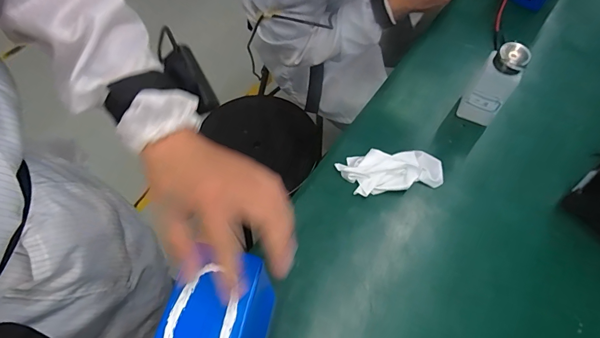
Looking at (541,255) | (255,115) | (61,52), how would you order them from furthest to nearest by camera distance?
(255,115)
(541,255)
(61,52)

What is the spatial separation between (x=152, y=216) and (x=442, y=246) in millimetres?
398

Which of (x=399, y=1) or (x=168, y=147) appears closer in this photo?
(x=168, y=147)

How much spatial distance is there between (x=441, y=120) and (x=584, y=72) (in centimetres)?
28.3

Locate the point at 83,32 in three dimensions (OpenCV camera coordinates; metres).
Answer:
(-0.173, -0.109, 0.291)

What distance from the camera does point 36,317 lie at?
35.1 centimetres

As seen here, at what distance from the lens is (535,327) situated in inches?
17.97

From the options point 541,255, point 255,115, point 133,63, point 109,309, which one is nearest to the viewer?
point 133,63

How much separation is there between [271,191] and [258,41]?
0.617m

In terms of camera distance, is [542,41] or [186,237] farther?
[542,41]

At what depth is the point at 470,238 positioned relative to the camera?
52.4cm

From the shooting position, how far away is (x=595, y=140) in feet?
1.862

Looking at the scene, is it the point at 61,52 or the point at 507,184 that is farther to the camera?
the point at 507,184

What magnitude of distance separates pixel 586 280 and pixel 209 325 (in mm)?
477

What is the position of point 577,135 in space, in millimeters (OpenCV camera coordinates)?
(439, -53, 576)

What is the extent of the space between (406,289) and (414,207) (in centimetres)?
11.8

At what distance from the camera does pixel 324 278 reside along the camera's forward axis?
1.532 feet

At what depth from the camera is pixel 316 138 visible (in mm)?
942

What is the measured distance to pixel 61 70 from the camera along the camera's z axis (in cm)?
29.2

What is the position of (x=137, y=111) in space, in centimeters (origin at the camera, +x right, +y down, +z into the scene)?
(-13.6, -4.8, 30.4)

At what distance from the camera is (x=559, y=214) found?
0.519 meters

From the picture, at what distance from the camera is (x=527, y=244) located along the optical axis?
511mm

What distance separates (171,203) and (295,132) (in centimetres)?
66.6
